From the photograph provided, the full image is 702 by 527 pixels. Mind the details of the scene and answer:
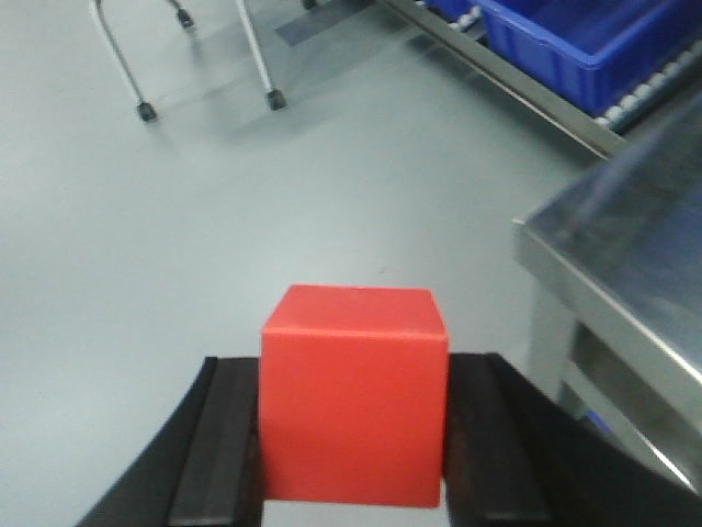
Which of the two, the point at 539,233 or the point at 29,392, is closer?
the point at 539,233

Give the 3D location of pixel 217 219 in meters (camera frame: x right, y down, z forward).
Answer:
(-0.328, -0.066, 1.345)

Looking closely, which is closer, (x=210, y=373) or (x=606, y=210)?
(x=210, y=373)

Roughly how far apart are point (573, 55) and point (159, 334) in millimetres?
1077

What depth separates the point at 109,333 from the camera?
4.249ft

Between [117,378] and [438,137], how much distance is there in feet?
3.113

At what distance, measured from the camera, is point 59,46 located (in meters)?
2.477

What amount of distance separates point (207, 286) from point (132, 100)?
32.31 inches

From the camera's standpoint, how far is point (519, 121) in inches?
54.06

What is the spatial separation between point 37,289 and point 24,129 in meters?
0.871

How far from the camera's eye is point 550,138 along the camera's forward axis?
4.328 ft

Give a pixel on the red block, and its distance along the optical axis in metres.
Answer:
[353, 396], 0.106 metres

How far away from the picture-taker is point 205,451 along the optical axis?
0.089 meters

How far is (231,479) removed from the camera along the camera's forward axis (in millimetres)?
84

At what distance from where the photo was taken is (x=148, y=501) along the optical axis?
76 millimetres

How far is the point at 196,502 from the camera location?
7.8cm

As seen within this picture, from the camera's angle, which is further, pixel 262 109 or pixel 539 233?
pixel 262 109

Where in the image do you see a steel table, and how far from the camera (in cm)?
[625,253], 32.2 cm

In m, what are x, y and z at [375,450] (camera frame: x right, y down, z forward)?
(0.005, 0.041, 0.110)
